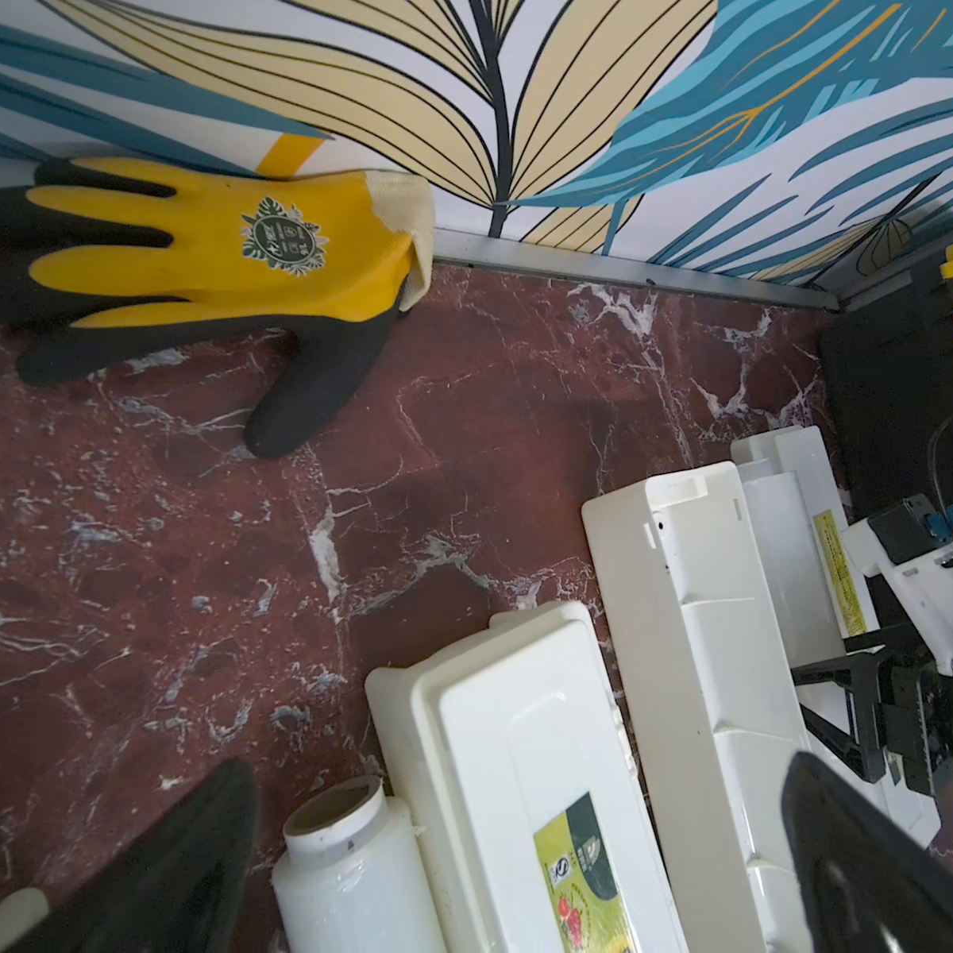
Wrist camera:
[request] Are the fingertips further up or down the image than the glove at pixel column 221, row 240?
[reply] down
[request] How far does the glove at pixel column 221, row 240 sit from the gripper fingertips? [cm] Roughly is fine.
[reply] 26
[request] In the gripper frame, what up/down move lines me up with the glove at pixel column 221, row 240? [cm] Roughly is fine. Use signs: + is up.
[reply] 7
